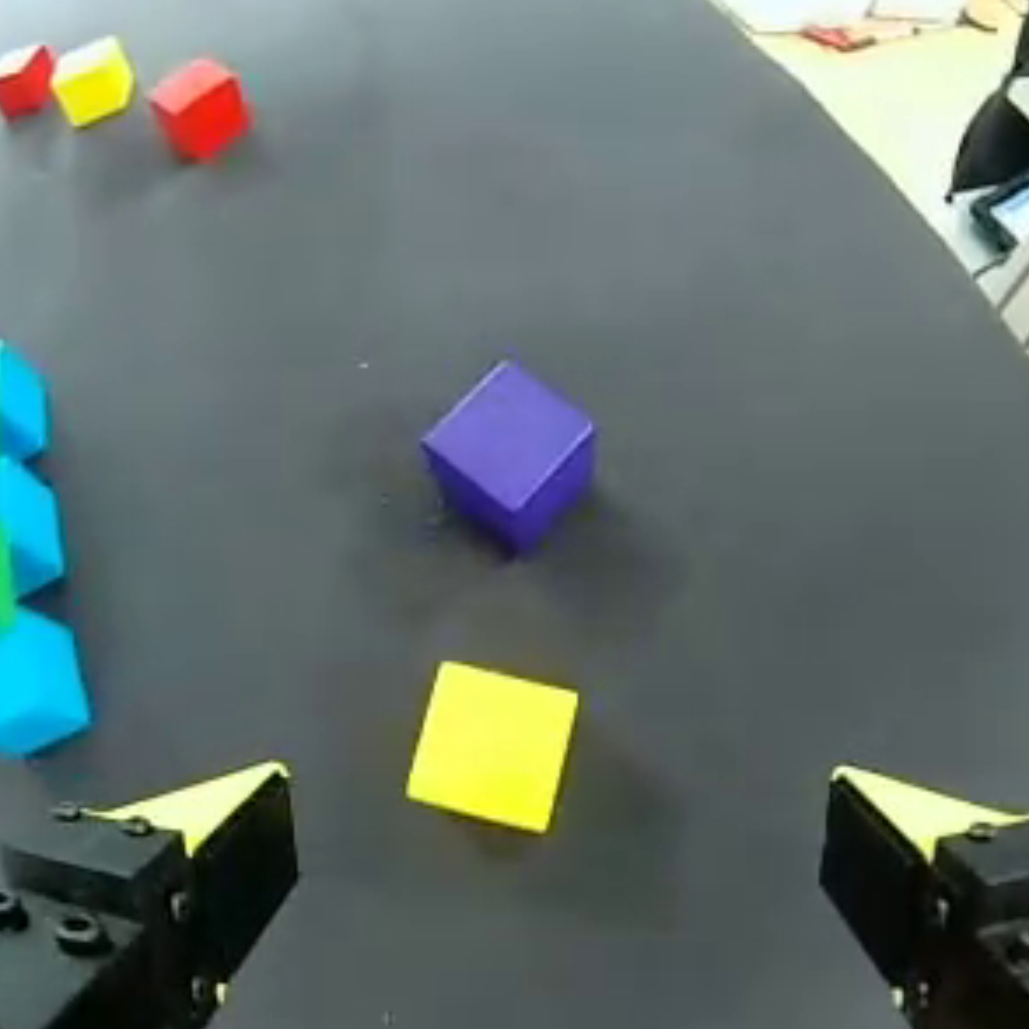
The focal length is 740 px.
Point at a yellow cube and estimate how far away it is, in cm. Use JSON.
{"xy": [495, 736], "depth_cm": 15.0}
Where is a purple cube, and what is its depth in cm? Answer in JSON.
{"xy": [509, 449], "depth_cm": 17.5}
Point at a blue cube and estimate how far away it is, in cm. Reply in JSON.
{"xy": [19, 687], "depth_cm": 15.0}
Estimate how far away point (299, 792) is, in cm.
17.1
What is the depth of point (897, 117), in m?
1.40
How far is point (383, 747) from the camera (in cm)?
17.7
